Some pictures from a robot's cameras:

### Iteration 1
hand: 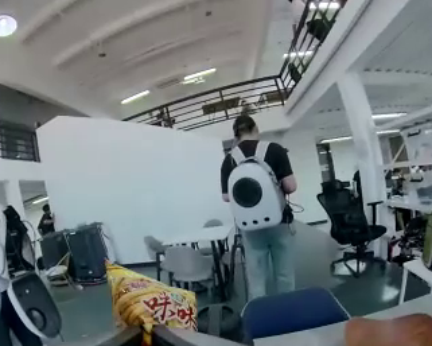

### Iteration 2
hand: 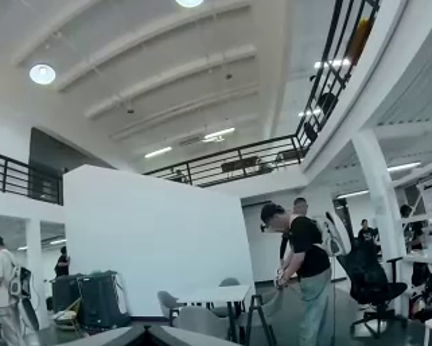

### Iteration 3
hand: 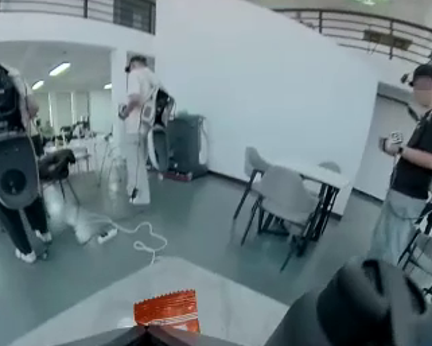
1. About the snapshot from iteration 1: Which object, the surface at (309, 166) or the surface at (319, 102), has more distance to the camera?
The surface at (309, 166)
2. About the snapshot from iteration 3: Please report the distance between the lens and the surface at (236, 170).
11.7 ft
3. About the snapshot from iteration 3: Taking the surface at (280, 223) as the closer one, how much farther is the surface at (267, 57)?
2.4 ft
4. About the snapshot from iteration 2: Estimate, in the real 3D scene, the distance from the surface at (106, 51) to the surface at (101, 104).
5.5 ft
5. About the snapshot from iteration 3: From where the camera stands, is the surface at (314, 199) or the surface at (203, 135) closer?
The surface at (314, 199)
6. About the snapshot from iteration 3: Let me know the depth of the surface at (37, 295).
2.7 ft
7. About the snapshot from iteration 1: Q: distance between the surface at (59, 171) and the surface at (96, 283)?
7.9 ft
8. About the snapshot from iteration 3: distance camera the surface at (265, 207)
5.6 ft
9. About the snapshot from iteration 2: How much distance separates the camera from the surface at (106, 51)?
13.5 ft
